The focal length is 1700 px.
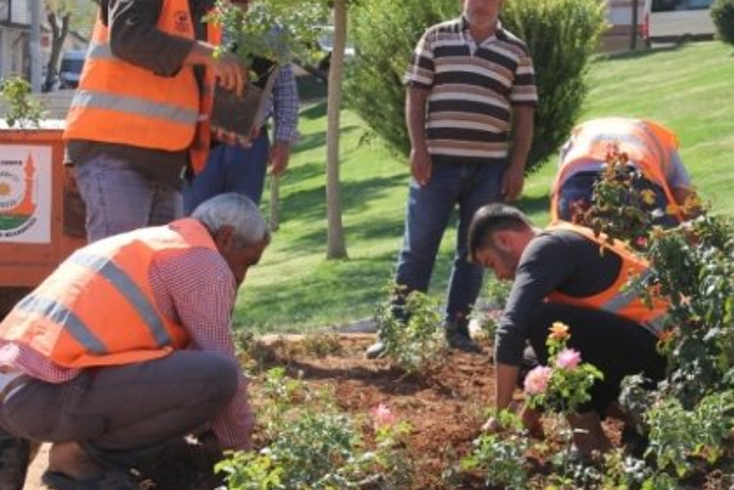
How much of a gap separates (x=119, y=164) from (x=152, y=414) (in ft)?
3.34

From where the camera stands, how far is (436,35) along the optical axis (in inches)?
333

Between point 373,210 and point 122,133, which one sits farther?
point 373,210

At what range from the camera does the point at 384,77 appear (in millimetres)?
16643

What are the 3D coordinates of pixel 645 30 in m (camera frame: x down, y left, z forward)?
(-5.03, -6.55, 39.66)

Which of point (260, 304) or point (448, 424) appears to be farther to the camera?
point (260, 304)

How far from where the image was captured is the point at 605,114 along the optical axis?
2451 centimetres

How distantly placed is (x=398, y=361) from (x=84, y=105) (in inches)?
81.7

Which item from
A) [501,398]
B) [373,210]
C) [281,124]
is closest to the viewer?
[501,398]

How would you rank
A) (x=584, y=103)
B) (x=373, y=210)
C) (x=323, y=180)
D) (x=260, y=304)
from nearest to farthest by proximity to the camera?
(x=260, y=304) < (x=584, y=103) < (x=373, y=210) < (x=323, y=180)

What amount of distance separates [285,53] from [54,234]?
106cm

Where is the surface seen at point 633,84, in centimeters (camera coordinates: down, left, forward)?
(-261, -434, 2753)

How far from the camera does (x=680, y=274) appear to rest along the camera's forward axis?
478cm

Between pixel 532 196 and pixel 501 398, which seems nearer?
pixel 501 398

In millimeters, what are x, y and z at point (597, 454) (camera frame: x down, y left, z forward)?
(603, -663, 4904)

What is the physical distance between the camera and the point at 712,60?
28207 mm

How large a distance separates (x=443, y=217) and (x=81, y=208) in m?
2.89

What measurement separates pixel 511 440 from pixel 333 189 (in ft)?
38.4

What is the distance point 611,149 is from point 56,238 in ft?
6.26

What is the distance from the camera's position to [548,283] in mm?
5517

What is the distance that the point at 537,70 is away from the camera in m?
15.5

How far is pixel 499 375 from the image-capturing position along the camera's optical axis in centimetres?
549

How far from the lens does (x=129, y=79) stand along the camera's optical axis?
19.4 ft
